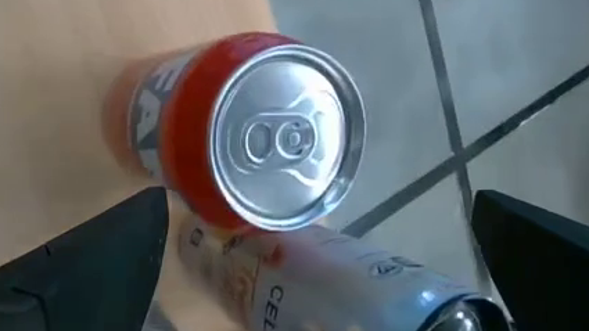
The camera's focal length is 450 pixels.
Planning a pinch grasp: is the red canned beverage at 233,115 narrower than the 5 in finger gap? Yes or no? yes
